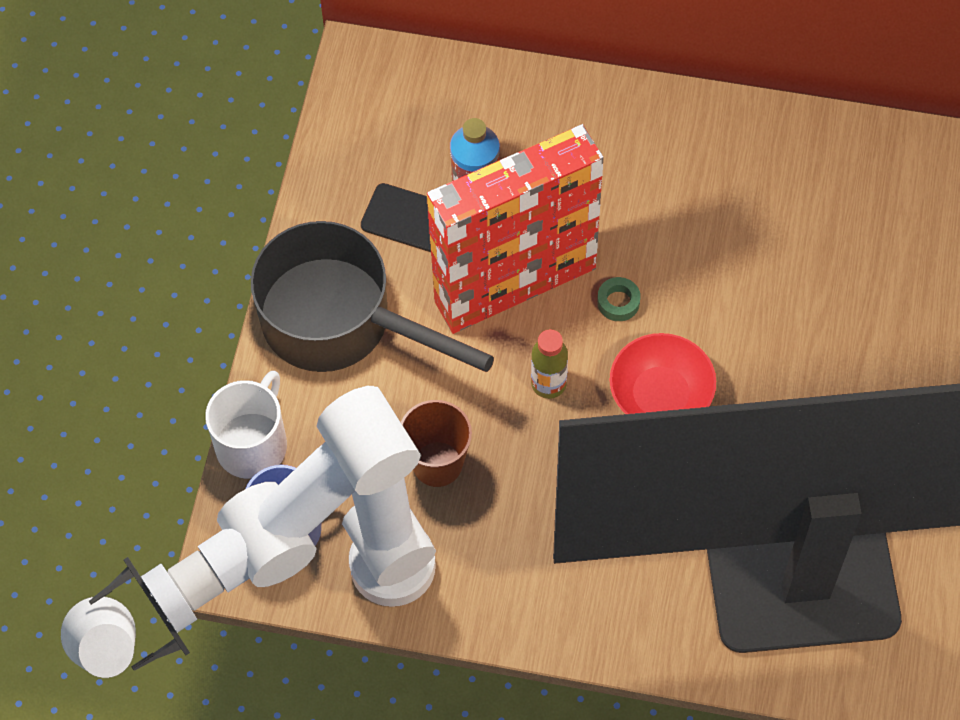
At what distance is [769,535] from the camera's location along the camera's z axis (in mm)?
2520

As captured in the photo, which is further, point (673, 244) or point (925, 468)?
point (673, 244)

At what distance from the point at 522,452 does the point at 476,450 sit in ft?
0.189

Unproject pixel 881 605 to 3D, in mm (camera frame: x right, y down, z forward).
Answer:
(483, 295, 2651)

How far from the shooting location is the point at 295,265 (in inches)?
113.10

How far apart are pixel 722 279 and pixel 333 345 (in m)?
0.518

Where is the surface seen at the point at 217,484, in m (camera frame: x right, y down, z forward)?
(-0.327, 0.155, 2.744)

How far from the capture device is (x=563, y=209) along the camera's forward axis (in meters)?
2.686

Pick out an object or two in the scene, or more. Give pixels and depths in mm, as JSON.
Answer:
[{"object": "bowl", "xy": [662, 375], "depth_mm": 2798}, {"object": "monitor", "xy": [769, 497], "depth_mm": 2417}]

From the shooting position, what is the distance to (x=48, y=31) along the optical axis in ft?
13.522

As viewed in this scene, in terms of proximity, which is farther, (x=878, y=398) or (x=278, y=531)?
(x=278, y=531)

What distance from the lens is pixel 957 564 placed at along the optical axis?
2.684m

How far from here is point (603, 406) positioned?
9.135ft

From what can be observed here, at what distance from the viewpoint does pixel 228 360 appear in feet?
12.506

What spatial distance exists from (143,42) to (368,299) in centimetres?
144.0

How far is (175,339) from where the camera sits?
383.1 cm

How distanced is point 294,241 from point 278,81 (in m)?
1.301

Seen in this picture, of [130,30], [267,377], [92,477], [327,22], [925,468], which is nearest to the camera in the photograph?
[925,468]
